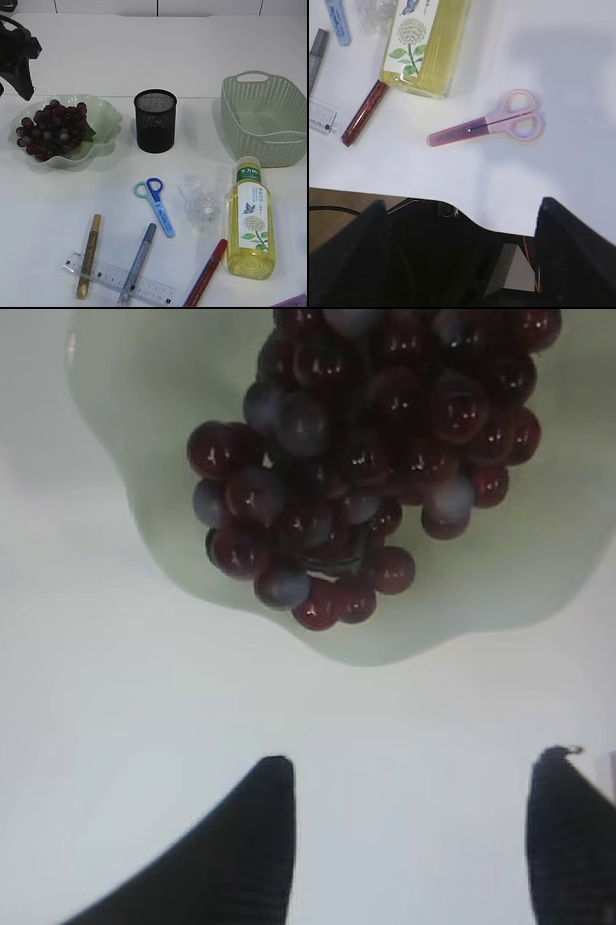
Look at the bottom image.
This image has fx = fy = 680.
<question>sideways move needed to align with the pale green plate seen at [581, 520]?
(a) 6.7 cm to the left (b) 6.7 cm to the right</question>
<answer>(b)</answer>
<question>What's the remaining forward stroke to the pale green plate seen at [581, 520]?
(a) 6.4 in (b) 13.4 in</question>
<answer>(a)</answer>
